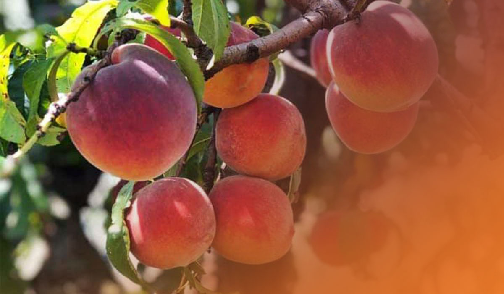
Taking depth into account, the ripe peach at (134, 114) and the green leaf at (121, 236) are 13.1cm apart.
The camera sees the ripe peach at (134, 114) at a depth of 70.9cm.
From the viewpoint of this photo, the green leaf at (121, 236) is 81.1cm away.
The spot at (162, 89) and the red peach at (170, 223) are 13.3cm apart.
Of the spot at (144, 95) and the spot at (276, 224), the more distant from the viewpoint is the spot at (276, 224).
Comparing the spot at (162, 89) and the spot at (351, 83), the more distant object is the spot at (351, 83).
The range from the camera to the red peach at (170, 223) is 81.3cm.
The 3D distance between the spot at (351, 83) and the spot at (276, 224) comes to 11.4cm.
